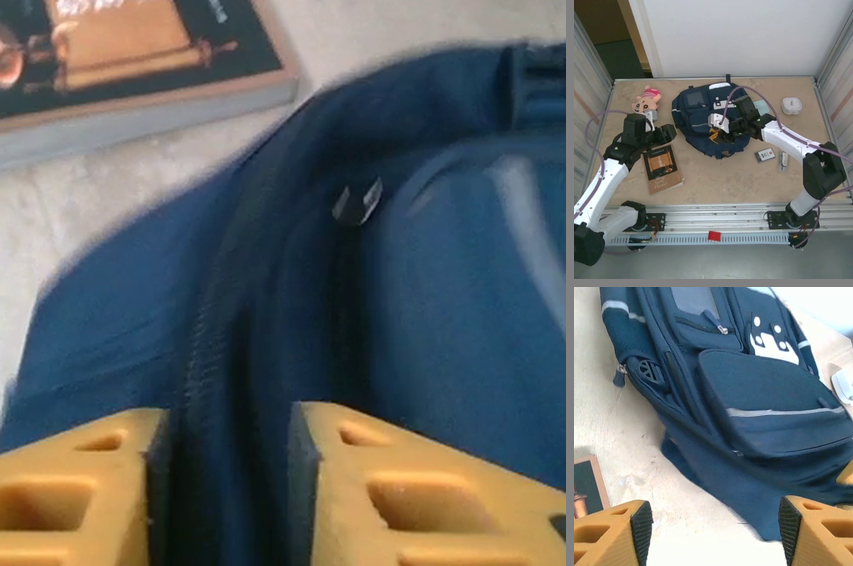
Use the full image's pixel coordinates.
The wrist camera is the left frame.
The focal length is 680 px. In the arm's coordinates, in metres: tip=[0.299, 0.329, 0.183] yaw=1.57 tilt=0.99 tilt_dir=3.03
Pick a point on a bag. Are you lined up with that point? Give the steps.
Bag: at (509, 300)
Where the gripper would land if lowered vertically: (157, 522)
Error right in the image ≈ 0.080 m
Error up in the image ≈ 0.045 m
Image right, in the arm's axes = (cos(yaw), sin(yaw)) = (cos(1.57), sin(1.57)) = (0.001, 1.000)
Image up, in the arm's axes = (-sin(yaw), cos(yaw)) = (-1.000, 0.001)
Move = error right · image right + error up · image up = 0.080 · (0.001, 1.000) + 0.045 · (-1.000, 0.001) = (-0.045, 0.080) m
New position = tip + move = (0.299, 0.329) + (-0.045, 0.080) = (0.254, 0.409) m
Distance to move = √((-0.045)² + 0.080²) = 0.092 m
Lined up (within 0.02 m)? 0.092 ≥ 0.02, so no
